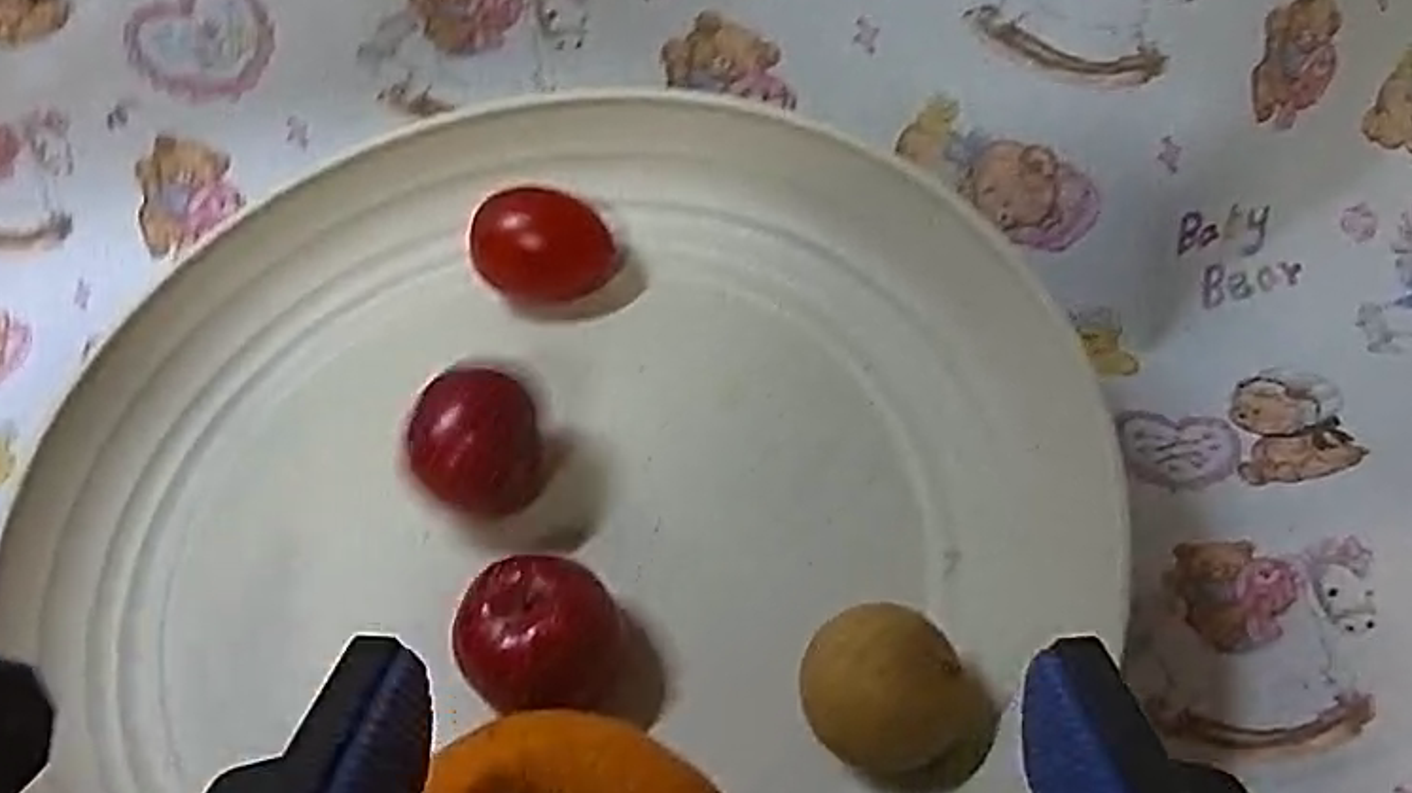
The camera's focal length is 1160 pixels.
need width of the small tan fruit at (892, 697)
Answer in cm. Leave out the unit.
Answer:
2.2
